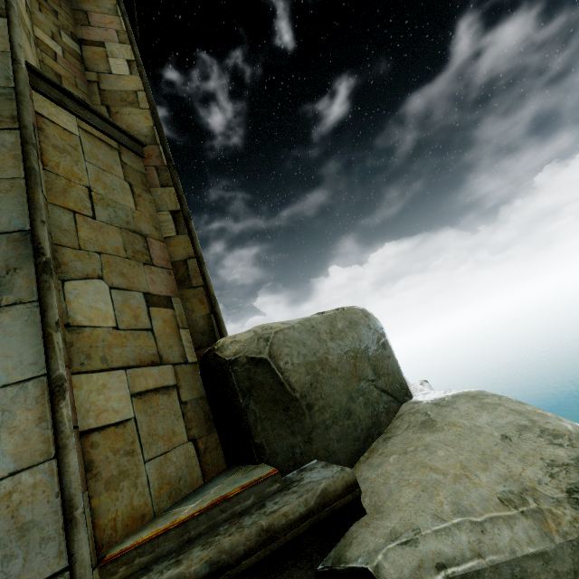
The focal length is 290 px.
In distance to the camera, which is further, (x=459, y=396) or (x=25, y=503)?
(x=459, y=396)

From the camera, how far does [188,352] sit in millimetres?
3379

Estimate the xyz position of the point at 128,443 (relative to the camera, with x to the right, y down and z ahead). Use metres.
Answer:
(-1.30, 1.24, 2.34)

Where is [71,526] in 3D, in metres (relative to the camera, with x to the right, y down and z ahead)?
(-1.24, 1.36, 1.65)

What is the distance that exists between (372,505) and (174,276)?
3.21 meters

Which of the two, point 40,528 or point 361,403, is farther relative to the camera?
point 361,403

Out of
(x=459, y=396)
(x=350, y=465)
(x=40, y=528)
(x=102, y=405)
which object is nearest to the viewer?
(x=40, y=528)

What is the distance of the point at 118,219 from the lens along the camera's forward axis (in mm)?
3389

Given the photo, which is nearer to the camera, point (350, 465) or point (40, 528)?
point (40, 528)

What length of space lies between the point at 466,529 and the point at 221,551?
141cm

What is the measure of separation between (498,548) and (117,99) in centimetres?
676

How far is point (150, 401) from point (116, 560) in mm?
1116

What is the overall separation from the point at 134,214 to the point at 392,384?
3.88 m

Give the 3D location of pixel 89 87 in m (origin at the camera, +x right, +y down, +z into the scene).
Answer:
(-3.21, -3.24, 4.64)

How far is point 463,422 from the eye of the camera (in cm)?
260

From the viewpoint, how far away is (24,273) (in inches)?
84.4

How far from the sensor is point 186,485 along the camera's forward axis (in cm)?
260

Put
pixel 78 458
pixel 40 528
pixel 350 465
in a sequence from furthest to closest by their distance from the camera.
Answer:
pixel 350 465
pixel 78 458
pixel 40 528

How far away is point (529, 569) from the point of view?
1.50 metres

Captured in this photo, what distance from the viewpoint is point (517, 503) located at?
5.77 ft

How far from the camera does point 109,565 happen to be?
5.79 feet

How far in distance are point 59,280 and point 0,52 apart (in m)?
2.52

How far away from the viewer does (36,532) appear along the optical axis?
163cm
